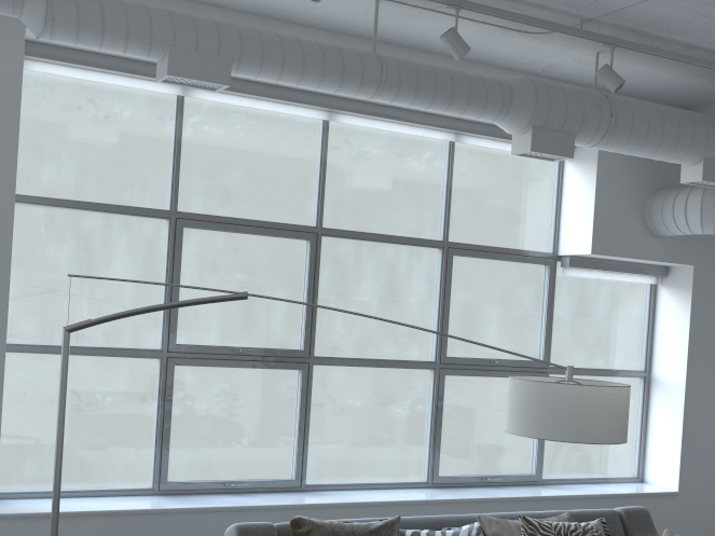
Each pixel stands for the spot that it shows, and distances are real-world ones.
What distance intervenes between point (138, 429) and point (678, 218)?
15.3 metres

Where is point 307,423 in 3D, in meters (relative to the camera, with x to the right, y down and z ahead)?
(-0.30, 0.93, 5.65)

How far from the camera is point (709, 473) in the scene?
6.83 meters

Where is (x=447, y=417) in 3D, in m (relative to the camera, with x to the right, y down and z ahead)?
(2.40, 4.02, 25.59)

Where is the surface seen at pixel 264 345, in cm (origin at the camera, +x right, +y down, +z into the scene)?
(-217, 182, 2224)

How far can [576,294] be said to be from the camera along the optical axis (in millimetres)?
27457

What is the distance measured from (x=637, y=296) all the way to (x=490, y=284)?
569 centimetres

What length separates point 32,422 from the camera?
17691mm

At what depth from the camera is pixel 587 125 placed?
5330 millimetres

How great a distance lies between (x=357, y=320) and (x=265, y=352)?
713 inches

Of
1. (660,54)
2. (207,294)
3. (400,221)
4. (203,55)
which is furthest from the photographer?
(400,221)

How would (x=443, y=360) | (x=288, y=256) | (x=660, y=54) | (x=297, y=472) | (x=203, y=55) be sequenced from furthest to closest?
(x=288, y=256), (x=443, y=360), (x=297, y=472), (x=660, y=54), (x=203, y=55)

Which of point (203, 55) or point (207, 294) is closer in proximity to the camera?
point (203, 55)

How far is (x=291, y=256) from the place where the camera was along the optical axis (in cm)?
2302

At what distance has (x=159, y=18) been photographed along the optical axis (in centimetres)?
418

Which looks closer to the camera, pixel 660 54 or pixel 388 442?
pixel 660 54

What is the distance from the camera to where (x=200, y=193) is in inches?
833

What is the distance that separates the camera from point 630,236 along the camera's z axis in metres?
6.48

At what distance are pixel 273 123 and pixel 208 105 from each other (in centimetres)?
218

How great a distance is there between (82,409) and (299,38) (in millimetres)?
14339

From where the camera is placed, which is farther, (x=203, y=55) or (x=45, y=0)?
(x=203, y=55)

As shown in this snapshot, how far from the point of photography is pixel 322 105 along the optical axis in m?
5.62

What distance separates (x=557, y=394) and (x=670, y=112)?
2894 mm
